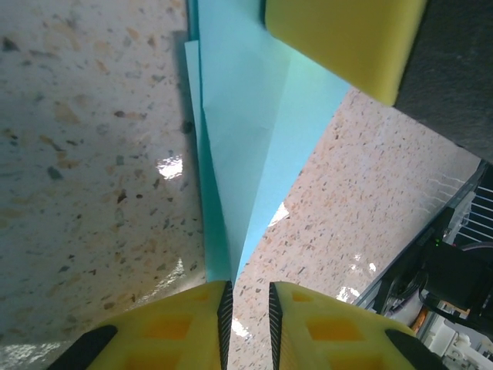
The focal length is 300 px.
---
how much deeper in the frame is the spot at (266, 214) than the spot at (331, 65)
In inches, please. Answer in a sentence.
Taking the spot at (331, 65) as the reference, the spot at (266, 214) is farther away by 2 inches.
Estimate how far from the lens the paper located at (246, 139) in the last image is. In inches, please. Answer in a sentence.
From where the picture was taken, the paper located at (246, 139) in the last image is about 4 inches away.
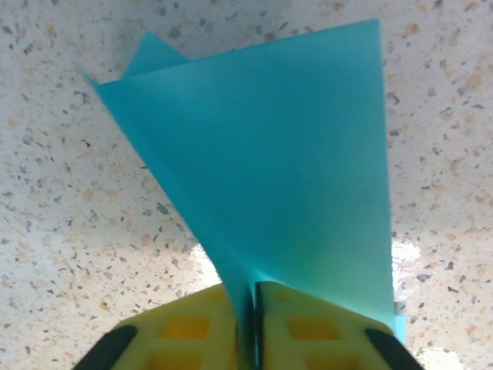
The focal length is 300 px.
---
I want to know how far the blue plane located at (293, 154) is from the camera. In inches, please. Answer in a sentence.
The estimated depth of the blue plane located at (293, 154) from the camera is 4 inches.
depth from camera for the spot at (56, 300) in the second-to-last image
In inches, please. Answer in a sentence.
From where the picture was taken, the spot at (56, 300) in the second-to-last image is about 3 inches away.
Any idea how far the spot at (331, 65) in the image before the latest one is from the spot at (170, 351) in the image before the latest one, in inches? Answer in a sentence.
The spot at (331, 65) in the image before the latest one and the spot at (170, 351) in the image before the latest one are 3 inches apart.
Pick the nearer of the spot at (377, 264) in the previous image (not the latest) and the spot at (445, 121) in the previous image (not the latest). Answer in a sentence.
Checking the spot at (377, 264) in the previous image (not the latest) against the spot at (445, 121) in the previous image (not the latest), the one with less depth is the spot at (445, 121) in the previous image (not the latest).
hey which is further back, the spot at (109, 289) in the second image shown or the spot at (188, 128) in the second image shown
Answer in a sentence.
Of the spot at (109, 289) in the second image shown and the spot at (188, 128) in the second image shown, the one with the larger depth is the spot at (109, 289) in the second image shown.
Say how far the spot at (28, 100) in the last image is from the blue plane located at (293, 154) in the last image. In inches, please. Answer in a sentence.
Between the spot at (28, 100) in the last image and the blue plane located at (293, 154) in the last image, the distance is 4 inches.
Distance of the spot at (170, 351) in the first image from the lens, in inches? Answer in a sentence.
Measured from the camera, the spot at (170, 351) in the first image is 2 inches away.
